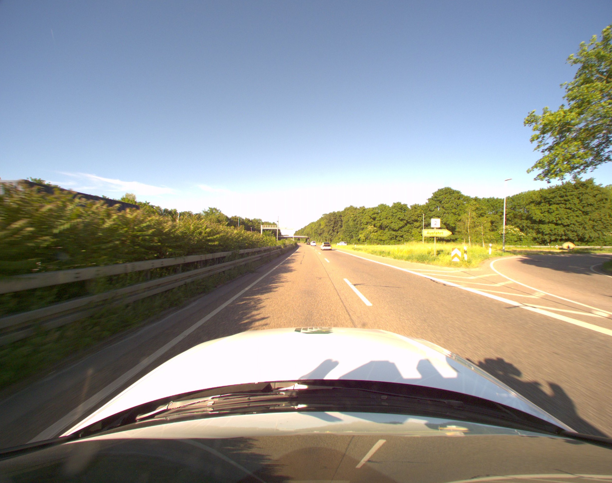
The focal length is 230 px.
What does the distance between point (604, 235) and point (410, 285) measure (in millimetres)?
70572

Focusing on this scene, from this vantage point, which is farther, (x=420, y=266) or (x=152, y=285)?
(x=420, y=266)

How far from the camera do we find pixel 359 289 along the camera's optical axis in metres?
7.44

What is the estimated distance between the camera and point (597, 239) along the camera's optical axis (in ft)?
160

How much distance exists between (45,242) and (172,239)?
351 centimetres

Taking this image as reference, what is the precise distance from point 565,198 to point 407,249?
2102 inches

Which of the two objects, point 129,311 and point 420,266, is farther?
point 420,266

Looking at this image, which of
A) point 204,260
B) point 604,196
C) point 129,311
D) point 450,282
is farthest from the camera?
point 604,196

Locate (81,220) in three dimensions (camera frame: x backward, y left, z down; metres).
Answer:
(-3.55, 3.54, -0.29)

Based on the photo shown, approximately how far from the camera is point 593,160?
1594 cm

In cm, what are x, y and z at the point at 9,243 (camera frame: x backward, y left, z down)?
(-320, 420, 5)

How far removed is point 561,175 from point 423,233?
11.1 metres

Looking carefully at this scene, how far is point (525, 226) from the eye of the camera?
181 feet

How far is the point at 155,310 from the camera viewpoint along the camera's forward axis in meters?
4.76

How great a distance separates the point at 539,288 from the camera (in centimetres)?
749

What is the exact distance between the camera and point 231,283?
9.09 metres

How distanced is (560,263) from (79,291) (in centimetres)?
2780

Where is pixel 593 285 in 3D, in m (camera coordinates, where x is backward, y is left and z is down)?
(-8.74, -10.81, 1.69)

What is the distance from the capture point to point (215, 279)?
7904 mm

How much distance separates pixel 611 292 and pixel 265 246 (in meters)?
18.9

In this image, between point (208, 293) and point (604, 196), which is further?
point (604, 196)

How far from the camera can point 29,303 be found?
9.67 feet

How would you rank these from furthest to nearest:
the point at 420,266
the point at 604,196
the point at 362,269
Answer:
the point at 604,196
the point at 420,266
the point at 362,269
